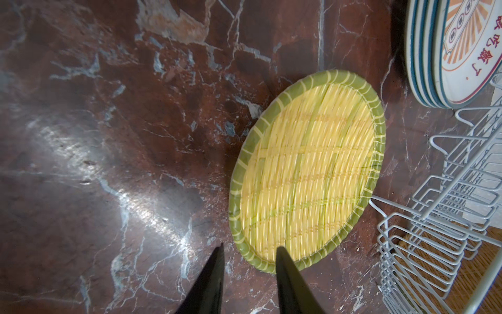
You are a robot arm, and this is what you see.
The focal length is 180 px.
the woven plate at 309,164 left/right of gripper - right
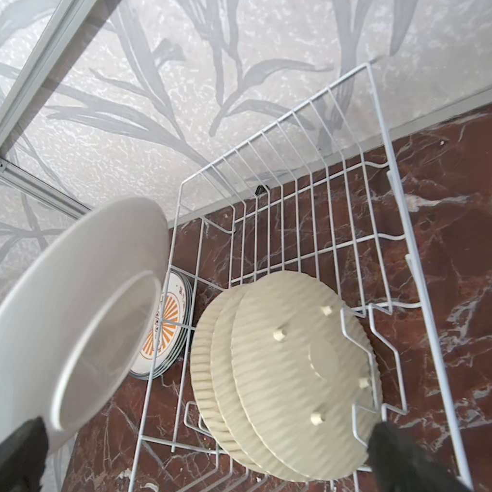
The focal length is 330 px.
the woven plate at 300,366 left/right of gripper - right
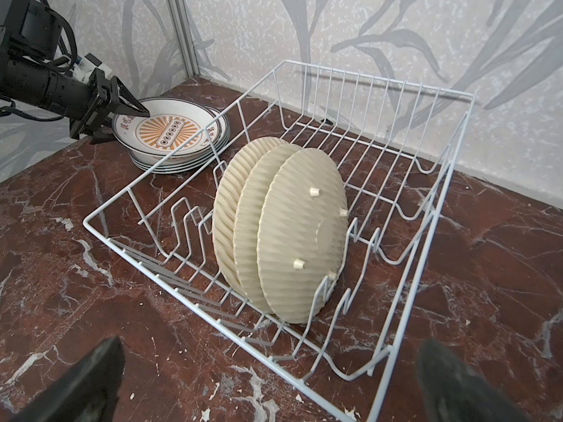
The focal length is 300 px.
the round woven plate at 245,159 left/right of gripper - left
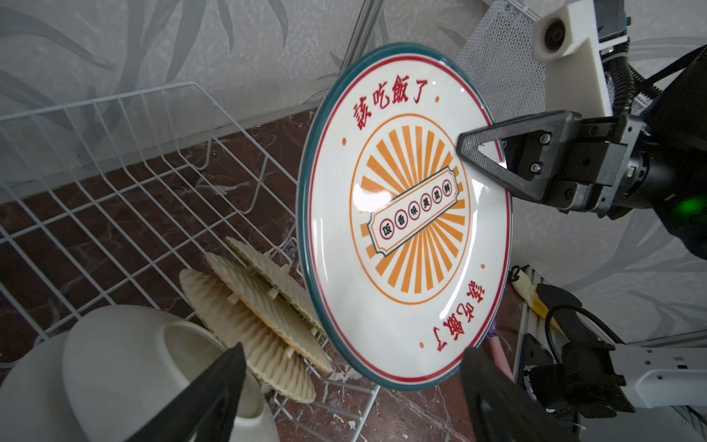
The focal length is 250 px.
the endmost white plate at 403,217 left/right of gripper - right
